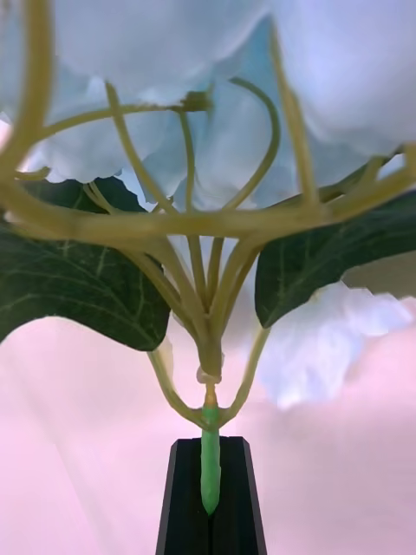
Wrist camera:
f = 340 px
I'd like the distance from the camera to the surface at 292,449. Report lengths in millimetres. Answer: 162 millimetres
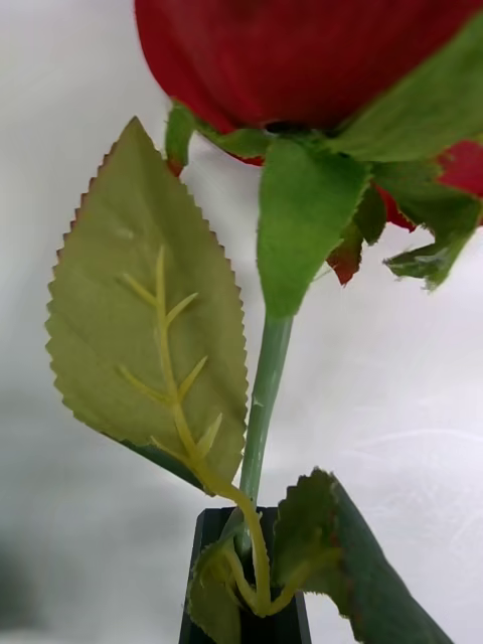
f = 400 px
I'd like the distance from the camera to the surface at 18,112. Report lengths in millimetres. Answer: 86 millimetres
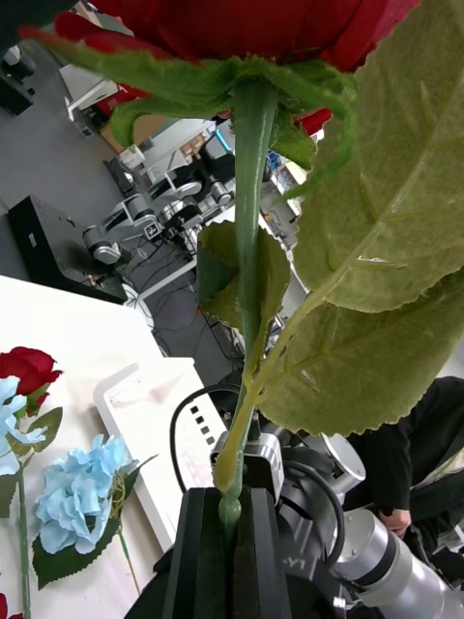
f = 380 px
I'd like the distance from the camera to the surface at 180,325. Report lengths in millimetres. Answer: 3748 millimetres
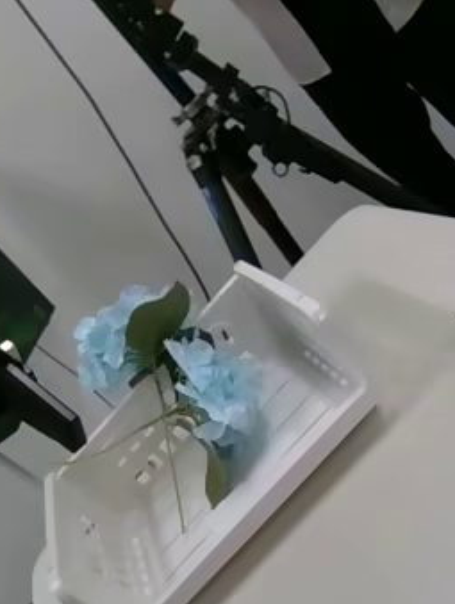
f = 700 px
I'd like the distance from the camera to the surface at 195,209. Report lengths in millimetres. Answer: 2487 millimetres
